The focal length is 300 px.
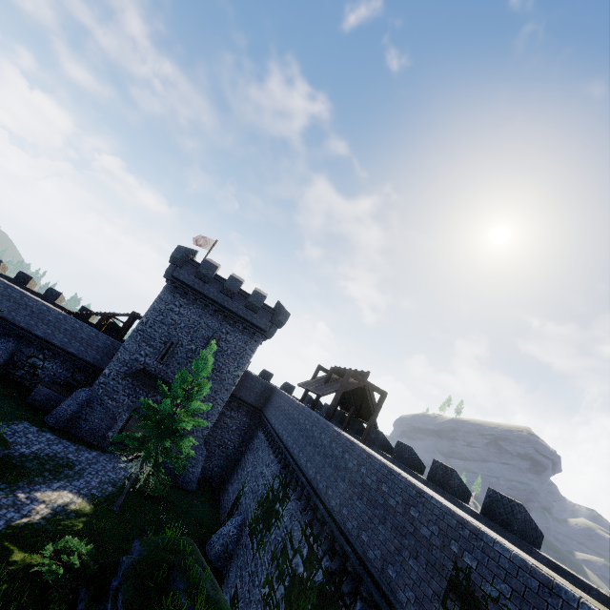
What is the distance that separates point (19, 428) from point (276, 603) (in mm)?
19553

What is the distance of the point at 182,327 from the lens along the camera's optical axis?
26781 mm

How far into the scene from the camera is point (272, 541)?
49.3 feet

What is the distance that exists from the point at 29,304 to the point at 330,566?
3097cm

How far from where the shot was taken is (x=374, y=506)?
378 inches

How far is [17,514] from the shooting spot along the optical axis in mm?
13703

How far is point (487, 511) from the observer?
35.4ft

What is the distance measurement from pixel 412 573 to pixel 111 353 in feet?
94.5

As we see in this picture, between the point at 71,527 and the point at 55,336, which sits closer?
the point at 71,527

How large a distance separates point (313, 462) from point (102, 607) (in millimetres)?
8927

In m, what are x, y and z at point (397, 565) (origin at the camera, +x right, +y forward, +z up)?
(2.36, 7.75, -6.62)

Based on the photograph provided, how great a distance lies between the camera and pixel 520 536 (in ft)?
32.1

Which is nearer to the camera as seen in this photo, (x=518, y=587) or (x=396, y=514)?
(x=518, y=587)

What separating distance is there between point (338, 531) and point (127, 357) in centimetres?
2197

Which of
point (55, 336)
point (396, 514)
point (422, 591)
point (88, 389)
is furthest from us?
point (55, 336)

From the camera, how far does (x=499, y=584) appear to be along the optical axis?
569cm

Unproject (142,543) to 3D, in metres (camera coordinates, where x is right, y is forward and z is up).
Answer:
(-7.14, 13.40, -10.49)

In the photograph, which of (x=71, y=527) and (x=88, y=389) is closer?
(x=71, y=527)

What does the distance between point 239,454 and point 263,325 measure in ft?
41.4

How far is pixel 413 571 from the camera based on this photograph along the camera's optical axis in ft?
24.0

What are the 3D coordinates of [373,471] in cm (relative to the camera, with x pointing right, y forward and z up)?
(236, 1055, -576)

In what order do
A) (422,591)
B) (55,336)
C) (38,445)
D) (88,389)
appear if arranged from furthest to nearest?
(55,336) → (88,389) → (38,445) → (422,591)

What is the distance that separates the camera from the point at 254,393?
98.5 ft
